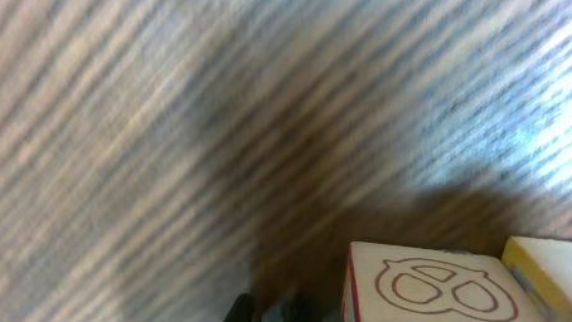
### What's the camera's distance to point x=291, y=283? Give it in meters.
0.094 m

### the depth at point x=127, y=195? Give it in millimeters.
93 mm

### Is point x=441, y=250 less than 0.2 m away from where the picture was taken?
yes

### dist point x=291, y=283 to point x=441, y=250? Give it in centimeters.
3.3 cm

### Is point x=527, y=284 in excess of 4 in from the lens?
no

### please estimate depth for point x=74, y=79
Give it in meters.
0.086 m

